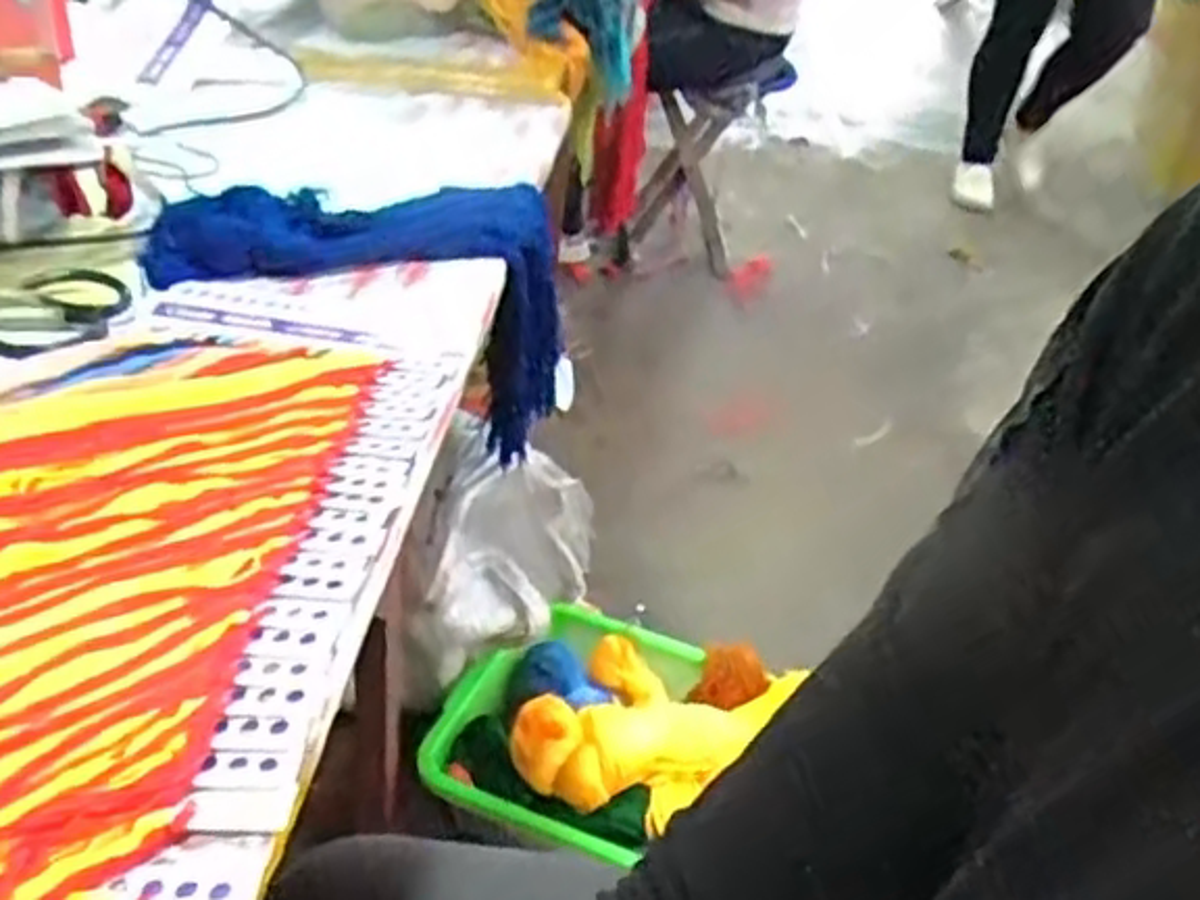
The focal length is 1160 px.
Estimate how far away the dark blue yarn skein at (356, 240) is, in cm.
104.7
